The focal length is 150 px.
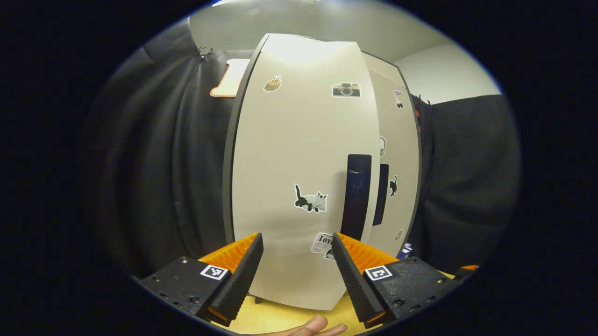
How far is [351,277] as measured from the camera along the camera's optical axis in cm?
7.4

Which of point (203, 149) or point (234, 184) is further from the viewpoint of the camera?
point (203, 149)

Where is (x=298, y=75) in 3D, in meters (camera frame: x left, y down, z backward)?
(0.000, -0.229, -0.252)

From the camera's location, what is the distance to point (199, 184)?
1.906 ft

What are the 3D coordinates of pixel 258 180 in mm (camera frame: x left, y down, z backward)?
(71, 18, -254)

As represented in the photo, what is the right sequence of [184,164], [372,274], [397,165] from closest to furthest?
[372,274], [397,165], [184,164]

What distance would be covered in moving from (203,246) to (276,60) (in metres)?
0.933

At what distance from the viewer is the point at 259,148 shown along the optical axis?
0.256m

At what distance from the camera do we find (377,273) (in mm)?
61

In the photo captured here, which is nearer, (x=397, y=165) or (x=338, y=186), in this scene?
(x=338, y=186)

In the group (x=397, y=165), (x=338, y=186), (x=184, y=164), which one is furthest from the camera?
(x=184, y=164)

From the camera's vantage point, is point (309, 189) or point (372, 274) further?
point (309, 189)

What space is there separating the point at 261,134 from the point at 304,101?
0.341ft

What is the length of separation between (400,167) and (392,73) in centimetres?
43.1

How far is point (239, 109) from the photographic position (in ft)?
0.875

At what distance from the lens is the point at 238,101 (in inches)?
10.58

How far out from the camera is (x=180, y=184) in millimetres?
523

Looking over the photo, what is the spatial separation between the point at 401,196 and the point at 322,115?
1.127ft

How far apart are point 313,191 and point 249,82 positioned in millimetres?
296

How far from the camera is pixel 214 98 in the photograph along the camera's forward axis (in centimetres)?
57.3

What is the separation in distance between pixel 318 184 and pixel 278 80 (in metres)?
0.250

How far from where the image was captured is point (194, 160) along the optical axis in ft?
1.861

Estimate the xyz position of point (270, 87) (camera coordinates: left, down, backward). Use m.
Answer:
(0.058, -0.197, -0.258)
